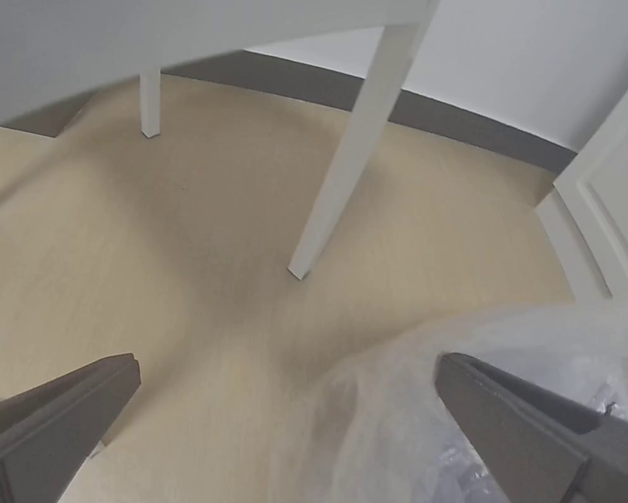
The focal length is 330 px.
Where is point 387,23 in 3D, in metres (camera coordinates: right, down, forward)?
(0.044, -0.126, 0.154)

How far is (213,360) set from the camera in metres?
0.36

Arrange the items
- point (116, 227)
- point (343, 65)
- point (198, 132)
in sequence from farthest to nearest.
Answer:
point (343, 65)
point (198, 132)
point (116, 227)

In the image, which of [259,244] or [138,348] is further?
[259,244]

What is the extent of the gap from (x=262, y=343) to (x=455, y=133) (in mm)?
733

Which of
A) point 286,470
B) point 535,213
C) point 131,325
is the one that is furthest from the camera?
point 535,213

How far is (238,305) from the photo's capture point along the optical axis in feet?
1.34

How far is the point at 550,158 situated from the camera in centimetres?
86.3

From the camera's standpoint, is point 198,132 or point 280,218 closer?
point 280,218

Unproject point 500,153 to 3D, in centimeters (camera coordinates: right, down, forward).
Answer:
(54.9, -26.6, 85.4)

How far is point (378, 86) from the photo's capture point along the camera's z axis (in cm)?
22.7

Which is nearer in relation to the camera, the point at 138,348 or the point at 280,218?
the point at 138,348

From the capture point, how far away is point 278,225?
0.50 metres

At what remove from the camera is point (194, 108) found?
0.60 meters

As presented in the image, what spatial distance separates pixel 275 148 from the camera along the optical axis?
0.60 m

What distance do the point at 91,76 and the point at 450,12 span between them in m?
0.74

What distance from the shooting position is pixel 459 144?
2.662 feet

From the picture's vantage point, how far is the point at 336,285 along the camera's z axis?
469 millimetres

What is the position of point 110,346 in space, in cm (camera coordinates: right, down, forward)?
(-22.9, 11.7, 33.2)

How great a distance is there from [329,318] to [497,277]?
1.149ft

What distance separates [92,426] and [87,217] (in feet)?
1.43

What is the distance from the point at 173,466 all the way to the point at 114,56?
14.44 inches

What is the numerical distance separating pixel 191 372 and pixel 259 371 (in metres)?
0.08
